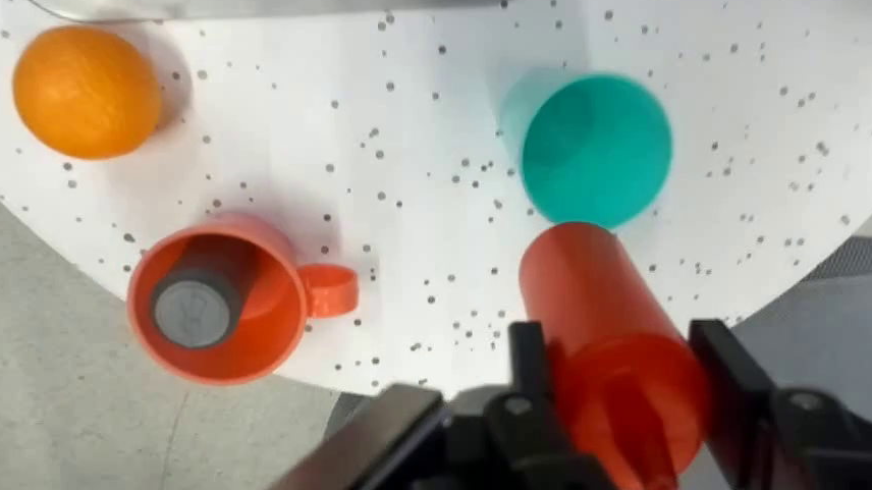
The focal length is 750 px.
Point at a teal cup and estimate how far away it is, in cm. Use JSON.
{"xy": [597, 150], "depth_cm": 23.1}
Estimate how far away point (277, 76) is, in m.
0.262
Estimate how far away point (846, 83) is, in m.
0.288
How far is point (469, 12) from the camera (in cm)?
26.0
